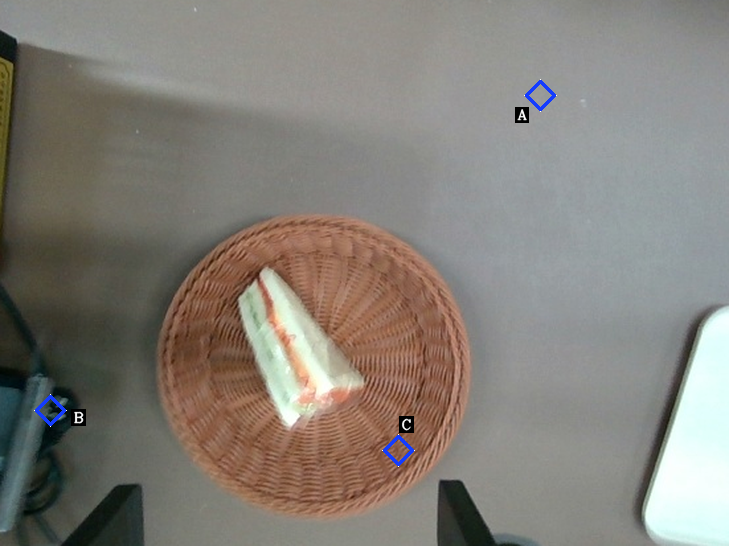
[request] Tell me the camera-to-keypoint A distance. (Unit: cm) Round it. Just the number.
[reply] 51
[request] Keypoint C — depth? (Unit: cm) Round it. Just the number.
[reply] 51
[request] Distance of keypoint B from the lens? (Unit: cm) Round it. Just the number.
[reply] 50
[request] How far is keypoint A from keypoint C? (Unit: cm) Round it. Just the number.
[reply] 38
